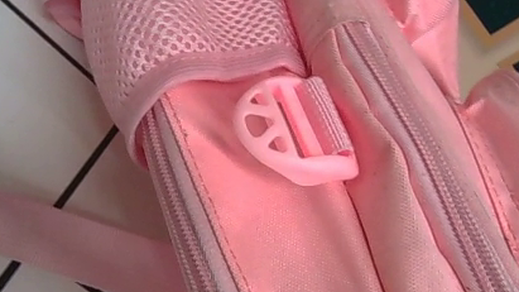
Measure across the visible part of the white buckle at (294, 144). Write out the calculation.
Real size ≈ 3.6 cm
Edge pixels: (253, 85), (322, 184)
Size in pixels = sqrt((322 - 253)^2 + (184 - 85)^2) = 121 px
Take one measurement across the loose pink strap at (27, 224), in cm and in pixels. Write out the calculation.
Real size ≈ 2.6 cm
Edge pixels: (17, 260), (35, 201)
Size in pixels = sqrt((35 - 17)^2 + (260 - 201)^2) = 62 px
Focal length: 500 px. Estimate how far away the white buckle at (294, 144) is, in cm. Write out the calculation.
Depth = focal length * real size / size in pixels = 500 * 3.6 / 121 = 14.9 cm
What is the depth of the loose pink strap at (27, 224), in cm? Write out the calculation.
Depth = focal length * real size / size in pixels = 500 * 2.6 / 62 = 21.0 cm
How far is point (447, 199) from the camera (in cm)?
14.6
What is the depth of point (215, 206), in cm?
13.6
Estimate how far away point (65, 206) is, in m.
0.23
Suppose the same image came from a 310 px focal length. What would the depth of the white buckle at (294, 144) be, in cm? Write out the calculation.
Depth = focal length * real size / size in pixels = 310 * 3.6 / 121 = 9.2 cm
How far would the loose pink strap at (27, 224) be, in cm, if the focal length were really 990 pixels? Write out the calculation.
Depth = focal length * real size / size in pixels = 990 * 2.6 / 62 = 41.5 cm
